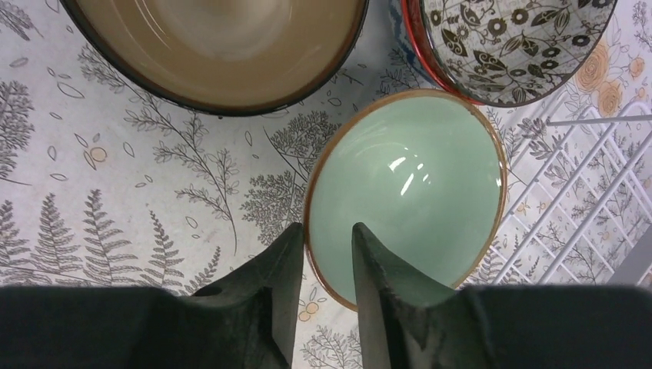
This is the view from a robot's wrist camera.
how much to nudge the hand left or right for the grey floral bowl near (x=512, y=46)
4.3 inches to the right.

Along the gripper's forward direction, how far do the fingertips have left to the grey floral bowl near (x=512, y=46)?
4.3 inches.

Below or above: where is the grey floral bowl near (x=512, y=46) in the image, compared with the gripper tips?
Above.

